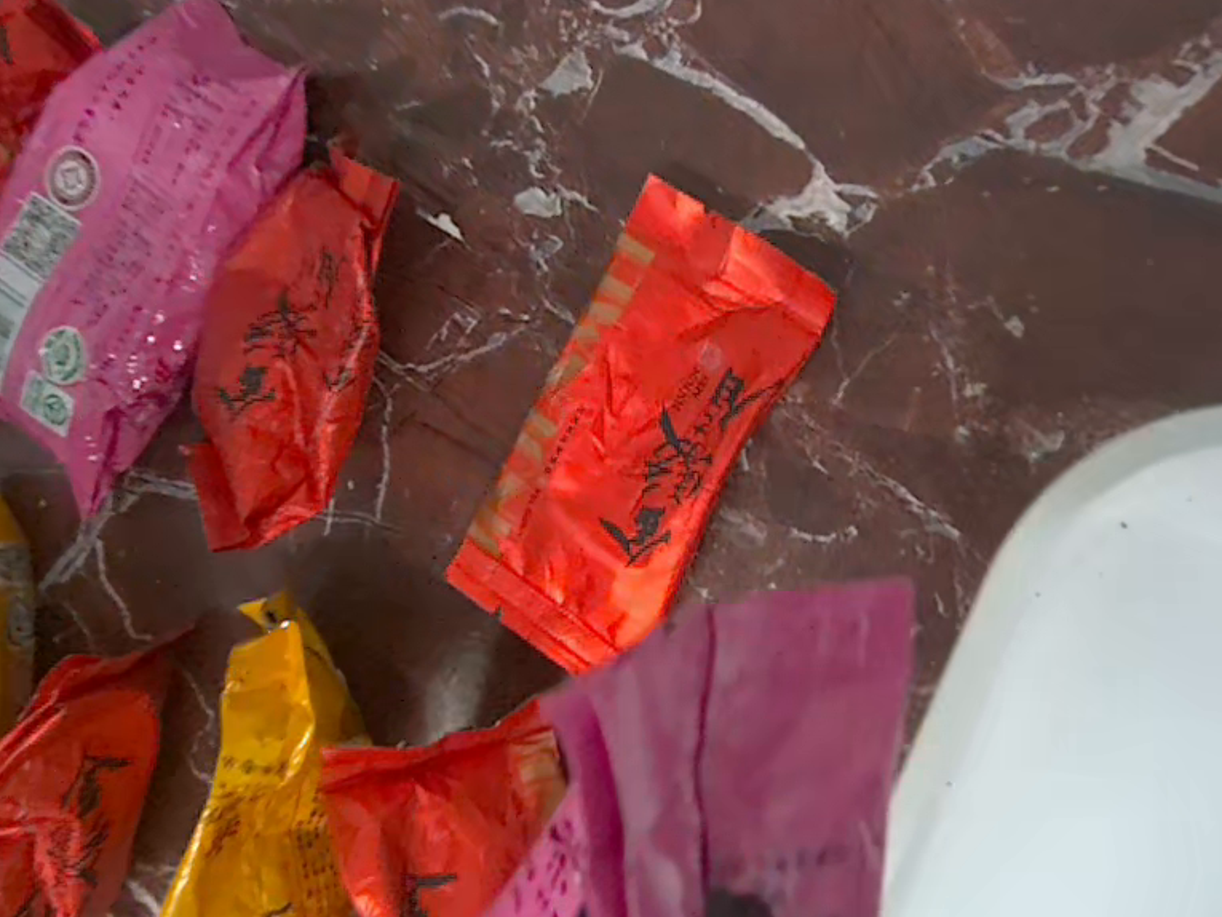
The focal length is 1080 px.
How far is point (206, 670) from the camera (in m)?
0.30
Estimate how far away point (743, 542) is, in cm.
26.2
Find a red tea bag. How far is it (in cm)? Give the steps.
Location: (698, 331)
Opposite edges: (522, 633), (748, 234)
Size in the image = sqrt((748 - 522)^2 + (633 - 234)^2) = 459 px
Real size ≈ 10.6 cm
Depth = focal length * real size / size in the image = 1080 * 10.6 / 459 = 24.9 cm
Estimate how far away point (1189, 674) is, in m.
0.23
